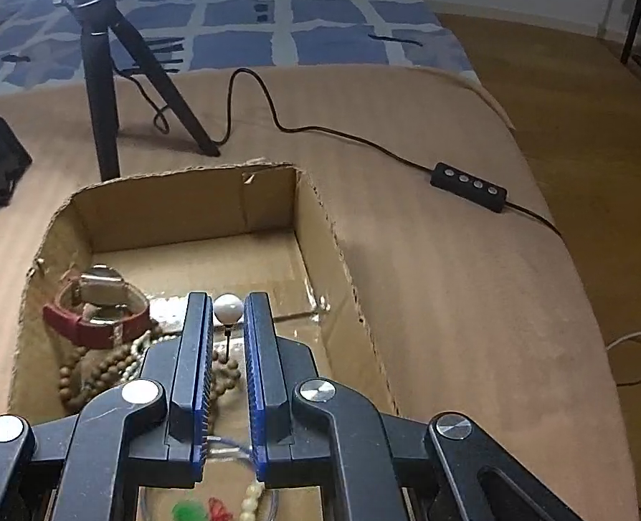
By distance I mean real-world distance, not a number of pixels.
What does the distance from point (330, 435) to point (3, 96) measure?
608mm

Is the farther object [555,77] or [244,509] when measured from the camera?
[555,77]

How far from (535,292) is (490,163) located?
148mm

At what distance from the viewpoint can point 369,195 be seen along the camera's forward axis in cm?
36.5

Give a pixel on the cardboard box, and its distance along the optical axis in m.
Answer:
[329, 232], 0.255 m

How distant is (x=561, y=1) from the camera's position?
4.569 feet

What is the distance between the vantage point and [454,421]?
0.263 feet

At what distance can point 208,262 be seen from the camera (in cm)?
30.6

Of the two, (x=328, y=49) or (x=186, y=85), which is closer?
(x=186, y=85)

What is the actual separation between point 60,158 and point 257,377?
1.285ft

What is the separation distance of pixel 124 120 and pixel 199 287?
0.787 feet

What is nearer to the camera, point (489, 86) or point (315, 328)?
point (315, 328)

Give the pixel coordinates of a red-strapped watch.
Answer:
(92, 314)

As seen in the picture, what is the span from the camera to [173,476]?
0.071 metres

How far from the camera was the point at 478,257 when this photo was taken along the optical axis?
0.331 meters

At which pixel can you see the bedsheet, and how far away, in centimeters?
[308, 17], 62.2 centimeters

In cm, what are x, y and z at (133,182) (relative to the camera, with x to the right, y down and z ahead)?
(-12.3, -5.0, 27.0)

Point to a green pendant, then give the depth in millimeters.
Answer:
(190, 517), 196 millimeters

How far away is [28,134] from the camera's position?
15.59 inches

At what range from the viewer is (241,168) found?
284 millimetres

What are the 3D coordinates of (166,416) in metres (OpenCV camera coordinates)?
(-0.028, 0.031, 0.078)
